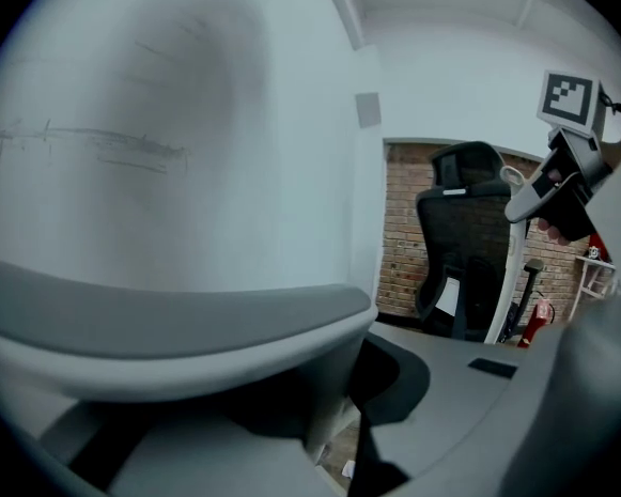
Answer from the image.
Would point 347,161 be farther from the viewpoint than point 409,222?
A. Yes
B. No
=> B. No
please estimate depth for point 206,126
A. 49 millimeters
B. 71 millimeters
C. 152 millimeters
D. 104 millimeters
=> C. 152 millimeters
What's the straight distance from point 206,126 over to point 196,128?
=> 16 millimeters.
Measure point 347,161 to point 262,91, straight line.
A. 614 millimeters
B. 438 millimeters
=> A. 614 millimeters
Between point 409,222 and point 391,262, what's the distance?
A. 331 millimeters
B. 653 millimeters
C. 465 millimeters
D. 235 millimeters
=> A. 331 millimeters
